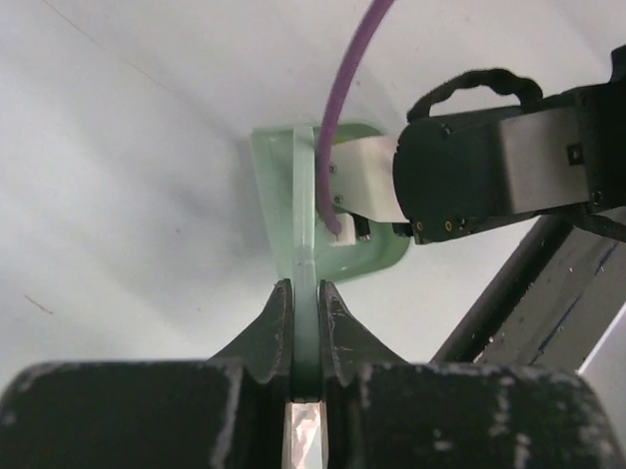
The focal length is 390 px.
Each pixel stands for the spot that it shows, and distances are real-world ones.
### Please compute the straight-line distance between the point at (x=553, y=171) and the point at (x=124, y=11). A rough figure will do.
That's roughly 34 centimetres.

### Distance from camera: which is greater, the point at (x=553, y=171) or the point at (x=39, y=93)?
the point at (x=39, y=93)

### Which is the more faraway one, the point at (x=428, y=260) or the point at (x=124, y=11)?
The point at (x=428, y=260), by depth.

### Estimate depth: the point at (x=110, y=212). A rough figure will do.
About 32 centimetres.

